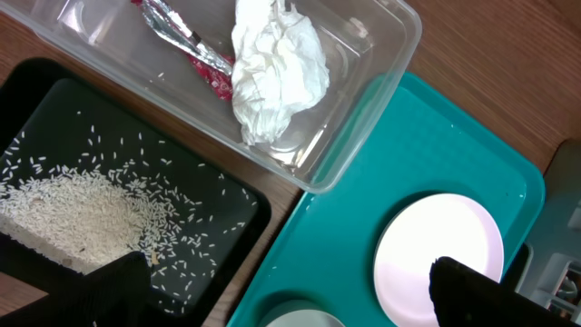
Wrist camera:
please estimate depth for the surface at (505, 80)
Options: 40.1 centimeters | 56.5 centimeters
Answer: 40.1 centimeters
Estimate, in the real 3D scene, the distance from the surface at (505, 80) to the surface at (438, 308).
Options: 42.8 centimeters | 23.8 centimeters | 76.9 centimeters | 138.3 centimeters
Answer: 42.8 centimeters
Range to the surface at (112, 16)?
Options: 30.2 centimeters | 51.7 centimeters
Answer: 30.2 centimeters
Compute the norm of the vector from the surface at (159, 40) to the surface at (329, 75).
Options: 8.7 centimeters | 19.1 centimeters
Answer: 19.1 centimeters
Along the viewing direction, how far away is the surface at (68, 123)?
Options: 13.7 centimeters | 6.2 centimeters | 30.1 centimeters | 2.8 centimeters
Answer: 30.1 centimeters
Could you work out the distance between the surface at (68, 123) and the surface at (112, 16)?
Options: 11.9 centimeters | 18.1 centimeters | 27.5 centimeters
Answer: 11.9 centimeters
